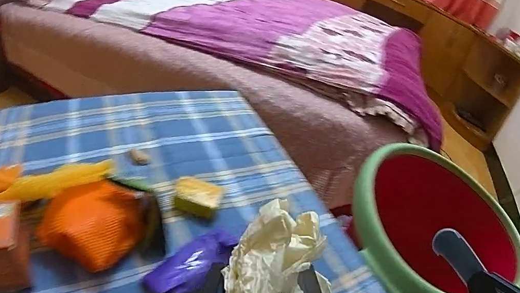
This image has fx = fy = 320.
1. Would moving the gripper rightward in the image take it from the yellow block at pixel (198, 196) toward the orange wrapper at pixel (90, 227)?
no
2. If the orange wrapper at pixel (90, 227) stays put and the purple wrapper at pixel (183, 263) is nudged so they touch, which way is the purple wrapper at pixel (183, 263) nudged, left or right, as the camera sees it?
left
